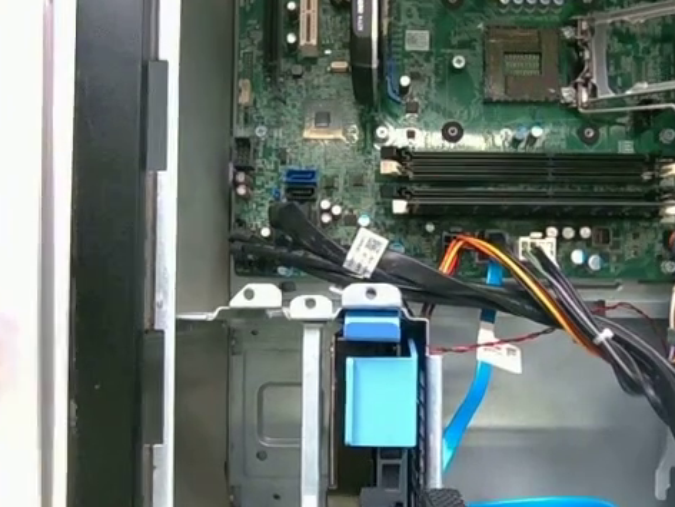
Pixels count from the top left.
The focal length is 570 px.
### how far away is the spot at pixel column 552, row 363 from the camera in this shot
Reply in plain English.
31.5 centimeters, roughly.

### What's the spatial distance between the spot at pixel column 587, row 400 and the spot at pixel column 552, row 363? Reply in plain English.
Estimated: 2.9 centimeters.

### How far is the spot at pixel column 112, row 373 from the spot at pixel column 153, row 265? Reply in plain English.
Roughly 3.1 centimeters in a straight line.

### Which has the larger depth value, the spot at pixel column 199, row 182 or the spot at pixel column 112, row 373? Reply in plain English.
It's the spot at pixel column 199, row 182.

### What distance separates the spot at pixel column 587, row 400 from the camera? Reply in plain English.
The camera is 31.2 centimeters from the spot at pixel column 587, row 400.

